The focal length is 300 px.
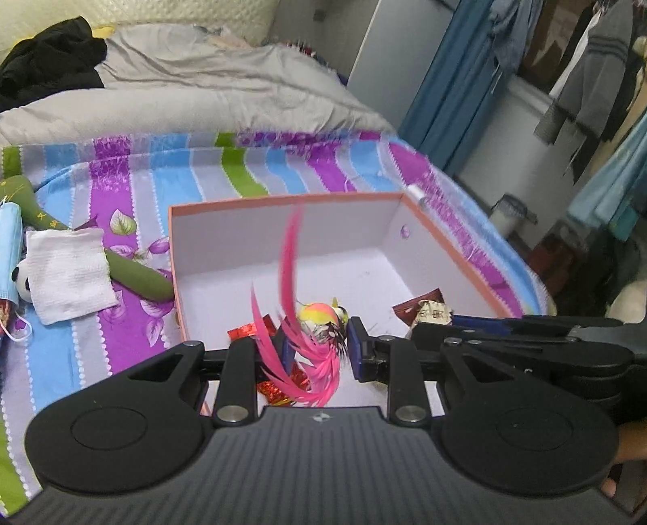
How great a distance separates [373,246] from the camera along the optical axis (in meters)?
0.502

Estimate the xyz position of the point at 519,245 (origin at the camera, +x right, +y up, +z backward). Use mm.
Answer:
(1406, 54, -1824)

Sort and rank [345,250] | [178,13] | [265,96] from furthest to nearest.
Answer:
[178,13] → [265,96] → [345,250]

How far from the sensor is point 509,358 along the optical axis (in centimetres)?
11.1

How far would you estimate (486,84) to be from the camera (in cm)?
160.9

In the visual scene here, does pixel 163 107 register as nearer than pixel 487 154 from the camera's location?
Yes

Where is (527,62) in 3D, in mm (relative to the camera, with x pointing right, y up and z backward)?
(1568, 1454, -1557)

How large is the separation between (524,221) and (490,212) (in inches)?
10.75

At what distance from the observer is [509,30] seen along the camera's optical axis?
836 millimetres

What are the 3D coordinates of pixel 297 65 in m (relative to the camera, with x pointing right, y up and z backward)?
(-0.093, 0.692, -0.961)

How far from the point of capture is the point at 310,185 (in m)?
0.579

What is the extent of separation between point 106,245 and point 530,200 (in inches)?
89.93

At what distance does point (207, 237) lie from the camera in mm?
338

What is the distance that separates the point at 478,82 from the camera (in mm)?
1652

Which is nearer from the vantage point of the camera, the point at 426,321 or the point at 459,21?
the point at 426,321

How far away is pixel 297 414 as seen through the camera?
0.060 metres

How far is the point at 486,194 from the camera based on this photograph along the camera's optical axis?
79.93 inches

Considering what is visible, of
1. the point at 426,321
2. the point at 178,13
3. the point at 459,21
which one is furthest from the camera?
the point at 459,21

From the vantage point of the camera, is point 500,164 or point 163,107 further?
point 500,164

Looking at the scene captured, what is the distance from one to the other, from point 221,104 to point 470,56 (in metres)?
2.002

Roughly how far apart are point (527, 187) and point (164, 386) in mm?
2296

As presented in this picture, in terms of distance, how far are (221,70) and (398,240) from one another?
0.710 metres

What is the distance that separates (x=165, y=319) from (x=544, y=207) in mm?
2223
